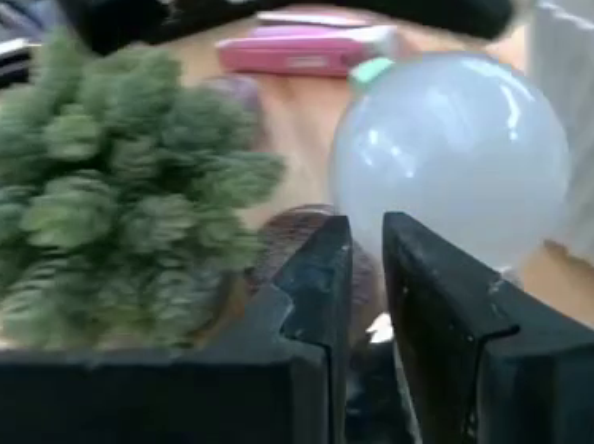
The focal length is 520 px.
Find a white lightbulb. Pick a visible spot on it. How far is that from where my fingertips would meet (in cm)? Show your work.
Where the fingertips would meet: pixel (372, 245), depth: about 10.9 cm
White lightbulb: pixel (450, 159), depth: about 12.1 cm
Ahead = object depth - fingertip depth = 12.1 - 10.9 = 1.2 cm
Right of the fingertips: about 1.9 cm
Down from the fingertips: about -1.8 cm
Straight-line distance = sqrt(ahead^2 + right^2 + down^2) = sqrt(1.2^2 + 1.9^2 + (-1.8)^2) = 2.9 cm
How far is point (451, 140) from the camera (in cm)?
12.2
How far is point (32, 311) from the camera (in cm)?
15.6
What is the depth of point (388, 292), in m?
0.104
